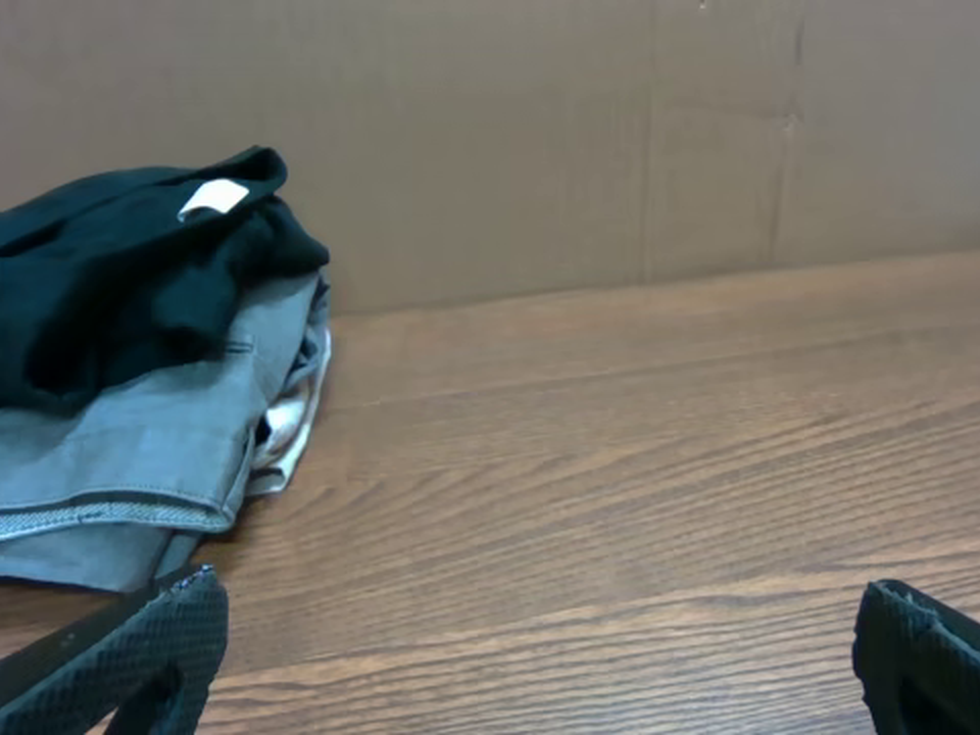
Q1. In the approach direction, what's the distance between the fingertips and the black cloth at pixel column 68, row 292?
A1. 206 mm ahead.

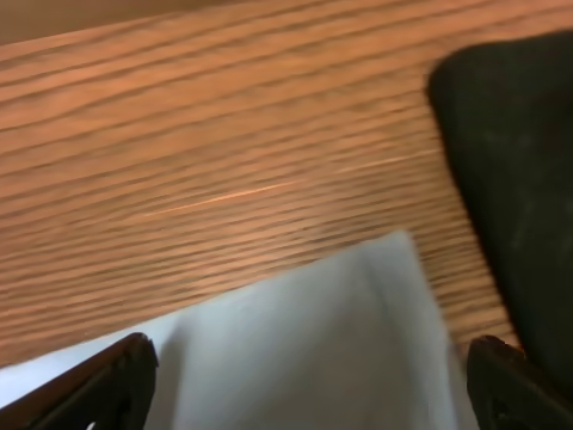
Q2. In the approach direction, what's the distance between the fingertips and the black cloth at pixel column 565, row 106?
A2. 64 mm ahead.

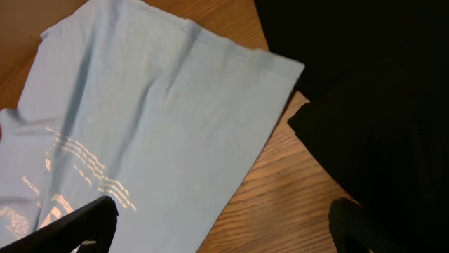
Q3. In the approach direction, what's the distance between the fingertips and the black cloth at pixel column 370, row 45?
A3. 165 mm ahead.

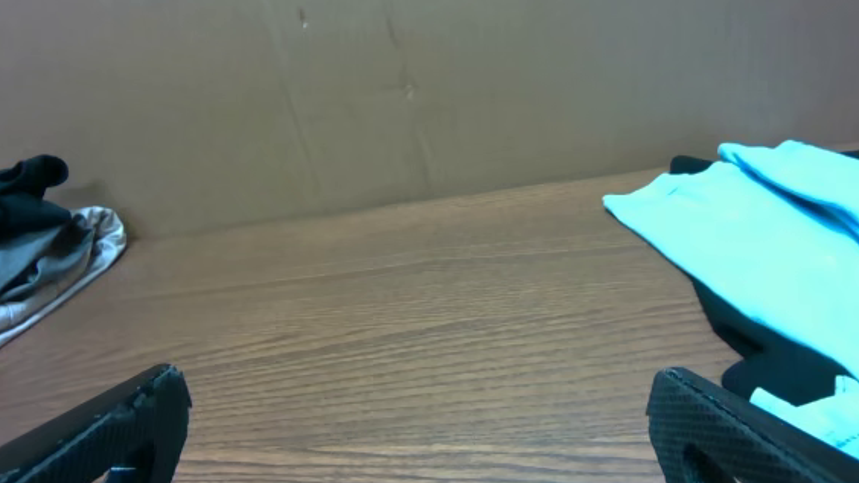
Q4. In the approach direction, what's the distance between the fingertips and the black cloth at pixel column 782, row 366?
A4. 145 mm ahead.

